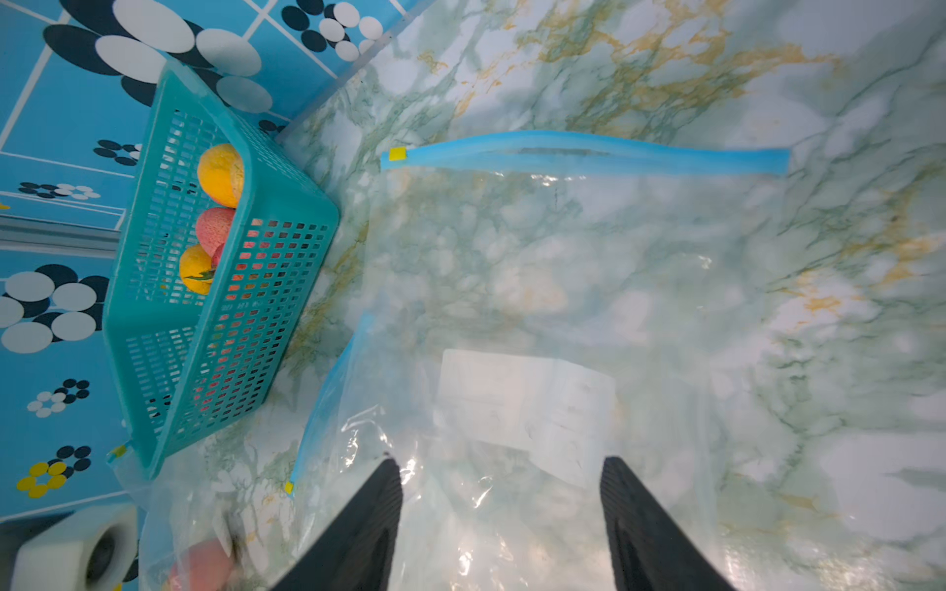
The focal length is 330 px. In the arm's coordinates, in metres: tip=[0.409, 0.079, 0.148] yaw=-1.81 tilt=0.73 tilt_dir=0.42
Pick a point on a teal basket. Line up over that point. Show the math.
Teal basket: pixel (195, 349)
Where the gripper would land: (594, 393)
Gap right in the image ≈ -0.329 m
Gap up in the image ≈ 0.018 m
Image right, in the arm's axes = (cos(yaw), sin(yaw)) = (cos(-1.81), sin(-1.81)) = (-0.237, -0.972)
Image up, in the arm's axes = (-sin(yaw), cos(yaw)) = (0.972, -0.237)
Move = gap right * image right + gap up * image up = -0.329 * (-0.237, -0.972) + 0.018 * (0.972, -0.237) = (0.095, 0.316) m
New position = tip + move = (0.409, 0.079) + (0.095, 0.316) = (0.504, 0.395) m
Distance to move = sqrt(0.095^2 + 0.316^2) = 0.330 m
Lined up already (within 0.02 m)? 0.330 >= 0.02, so no
